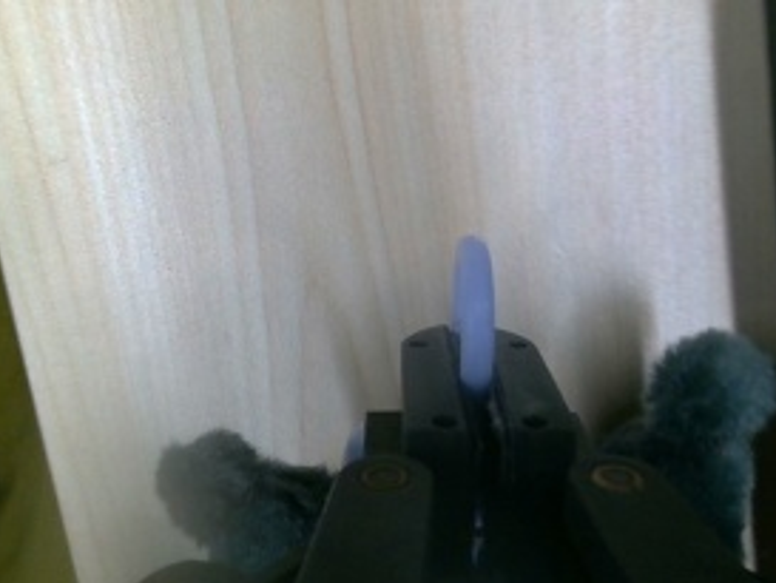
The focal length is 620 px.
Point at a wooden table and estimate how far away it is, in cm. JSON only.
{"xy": [348, 183], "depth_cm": 12.5}
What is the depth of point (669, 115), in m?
0.11
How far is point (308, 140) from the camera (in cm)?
12.4
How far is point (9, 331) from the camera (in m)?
0.20
